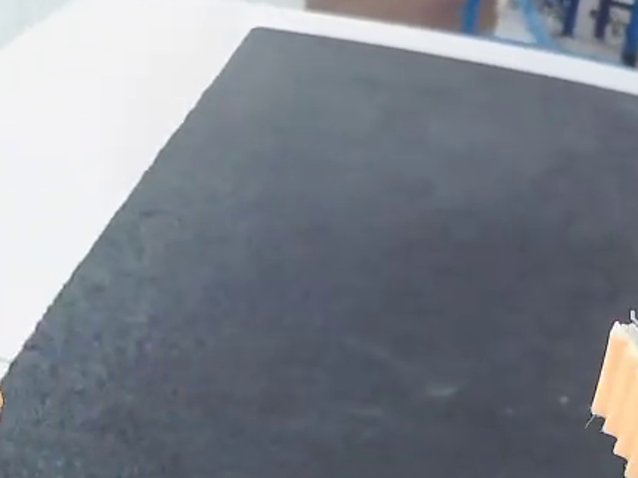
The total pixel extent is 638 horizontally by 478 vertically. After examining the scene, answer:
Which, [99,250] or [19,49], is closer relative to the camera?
[99,250]

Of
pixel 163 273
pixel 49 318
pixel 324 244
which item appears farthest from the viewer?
pixel 324 244

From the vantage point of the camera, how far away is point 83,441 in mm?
354

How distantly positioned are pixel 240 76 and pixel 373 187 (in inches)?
9.82

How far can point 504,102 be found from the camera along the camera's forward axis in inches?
32.39

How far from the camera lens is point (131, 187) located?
576mm

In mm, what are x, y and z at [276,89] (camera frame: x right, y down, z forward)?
(-41, -143, 775)

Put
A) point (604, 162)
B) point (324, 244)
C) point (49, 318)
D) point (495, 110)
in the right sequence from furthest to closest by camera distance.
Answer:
point (495, 110)
point (604, 162)
point (324, 244)
point (49, 318)

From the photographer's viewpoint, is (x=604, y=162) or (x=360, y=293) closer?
(x=360, y=293)

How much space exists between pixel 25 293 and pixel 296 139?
0.294m

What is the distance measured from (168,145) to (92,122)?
0.085 m

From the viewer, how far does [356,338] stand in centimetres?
45.0

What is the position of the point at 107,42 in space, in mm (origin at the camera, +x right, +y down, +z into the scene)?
(-235, -218, 864)

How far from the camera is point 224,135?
66.7 cm

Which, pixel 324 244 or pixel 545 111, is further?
pixel 545 111

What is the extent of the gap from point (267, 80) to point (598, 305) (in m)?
0.423

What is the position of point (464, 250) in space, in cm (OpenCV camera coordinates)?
(9.8, 0.8, 54.7)

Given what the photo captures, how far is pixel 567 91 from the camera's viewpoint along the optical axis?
89.5cm

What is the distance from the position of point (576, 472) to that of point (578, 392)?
0.065 meters

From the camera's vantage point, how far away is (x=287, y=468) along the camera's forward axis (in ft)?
1.179

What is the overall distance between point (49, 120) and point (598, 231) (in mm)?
465

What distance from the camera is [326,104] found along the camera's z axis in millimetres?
754

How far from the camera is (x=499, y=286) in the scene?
513 mm
